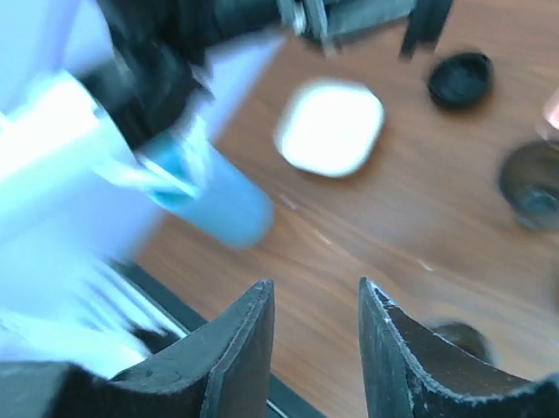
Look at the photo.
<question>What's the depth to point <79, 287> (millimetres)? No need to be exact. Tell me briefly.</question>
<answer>Estimated at 799 millimeters.</answer>
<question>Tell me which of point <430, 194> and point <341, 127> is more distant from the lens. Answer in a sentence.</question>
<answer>Point <341, 127> lies farther out.</answer>
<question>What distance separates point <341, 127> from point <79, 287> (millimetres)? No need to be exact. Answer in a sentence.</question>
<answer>They're about 523 millimeters apart.</answer>
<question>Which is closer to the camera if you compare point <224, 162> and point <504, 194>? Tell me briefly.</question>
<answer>point <504, 194></answer>
